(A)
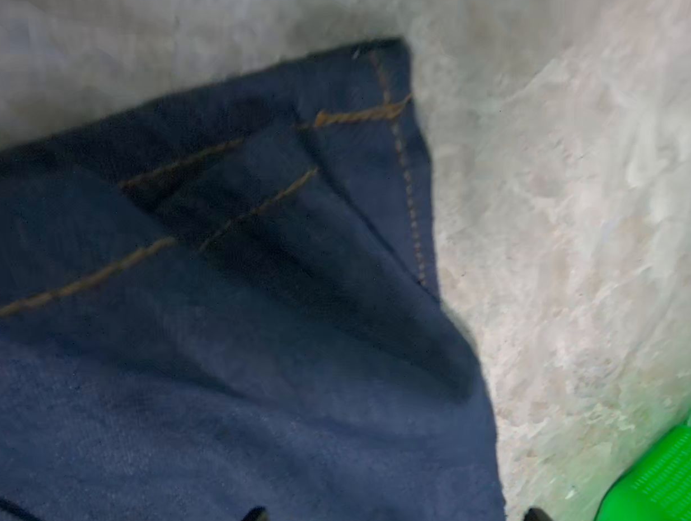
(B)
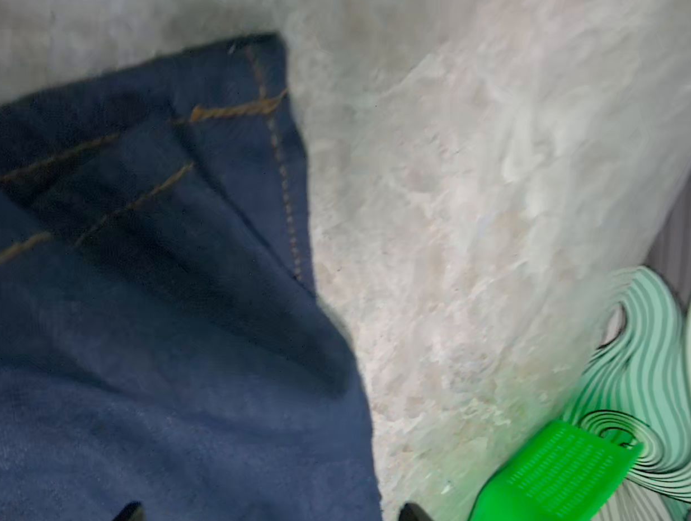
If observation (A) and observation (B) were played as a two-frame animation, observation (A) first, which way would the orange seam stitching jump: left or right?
left

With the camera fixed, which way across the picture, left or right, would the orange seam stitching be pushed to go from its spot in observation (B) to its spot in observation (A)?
right

